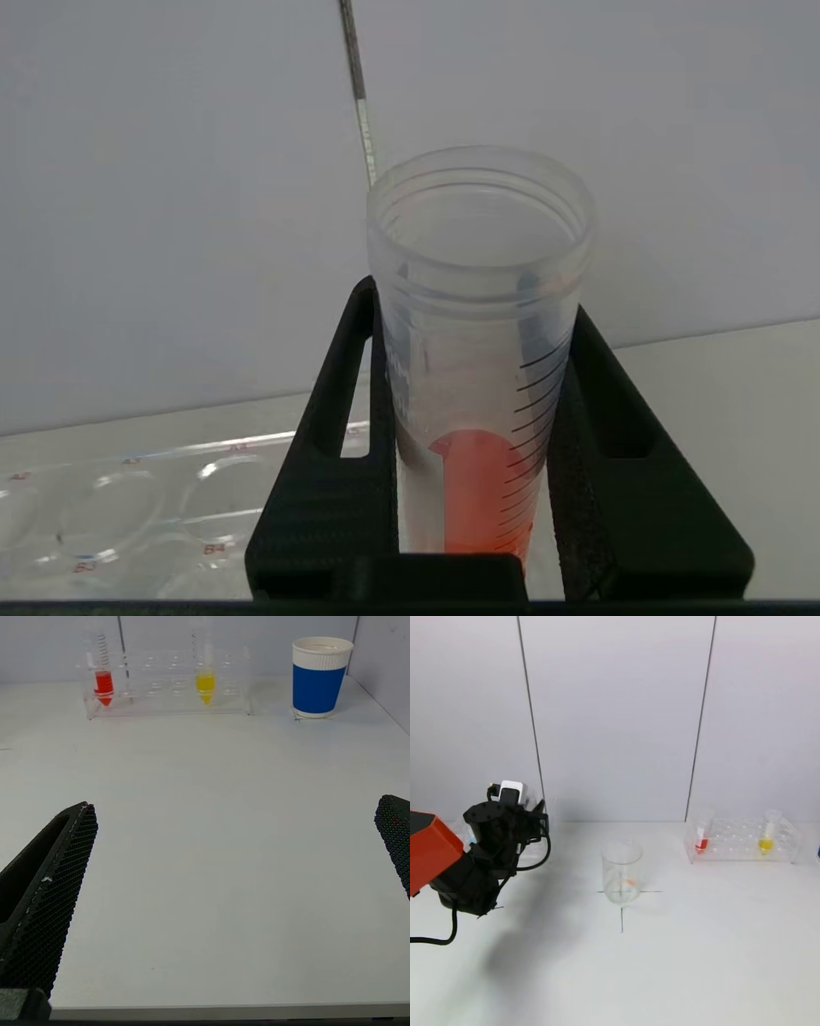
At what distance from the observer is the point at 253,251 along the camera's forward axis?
0.270m

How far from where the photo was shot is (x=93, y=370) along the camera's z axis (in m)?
0.311

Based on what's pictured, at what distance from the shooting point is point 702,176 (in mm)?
264

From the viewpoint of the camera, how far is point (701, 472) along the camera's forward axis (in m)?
0.258

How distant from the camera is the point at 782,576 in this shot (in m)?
0.215

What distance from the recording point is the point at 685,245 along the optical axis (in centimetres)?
28.7

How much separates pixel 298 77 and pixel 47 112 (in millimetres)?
106

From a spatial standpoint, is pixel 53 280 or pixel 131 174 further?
pixel 53 280

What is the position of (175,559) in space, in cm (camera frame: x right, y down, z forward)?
(-10.5, 11.3, 24.8)

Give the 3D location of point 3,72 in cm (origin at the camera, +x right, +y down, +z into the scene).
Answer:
(-16.2, -9.4, 21.9)

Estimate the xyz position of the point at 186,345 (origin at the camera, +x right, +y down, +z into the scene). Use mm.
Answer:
(-122, 21, 303)

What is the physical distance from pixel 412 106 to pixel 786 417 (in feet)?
0.797

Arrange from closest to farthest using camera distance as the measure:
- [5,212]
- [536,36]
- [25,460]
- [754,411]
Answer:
[536,36]
[5,212]
[754,411]
[25,460]

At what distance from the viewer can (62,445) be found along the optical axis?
1.060 ft

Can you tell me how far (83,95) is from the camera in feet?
0.739

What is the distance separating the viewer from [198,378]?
1.039 ft

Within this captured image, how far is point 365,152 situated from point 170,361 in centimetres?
16.5

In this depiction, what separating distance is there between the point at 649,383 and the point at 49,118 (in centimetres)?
32.1

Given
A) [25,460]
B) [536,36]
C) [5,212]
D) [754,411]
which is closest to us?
[536,36]

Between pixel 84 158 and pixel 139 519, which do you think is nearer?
pixel 84 158

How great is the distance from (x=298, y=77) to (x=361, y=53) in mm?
27

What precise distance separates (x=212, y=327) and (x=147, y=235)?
0.059 meters
